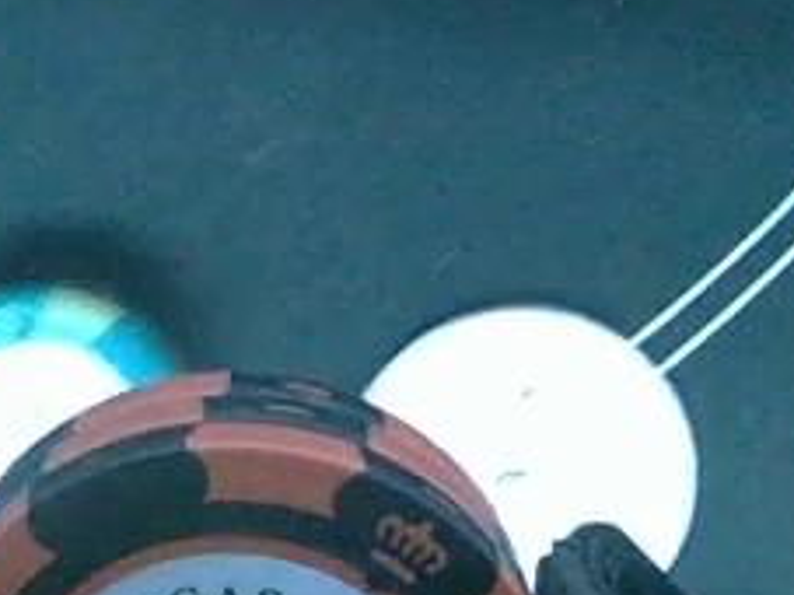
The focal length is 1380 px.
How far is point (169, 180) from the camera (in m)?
0.188
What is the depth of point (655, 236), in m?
0.189
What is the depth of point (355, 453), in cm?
8.0
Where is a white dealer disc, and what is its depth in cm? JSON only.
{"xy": [547, 400], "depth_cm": 18.6}
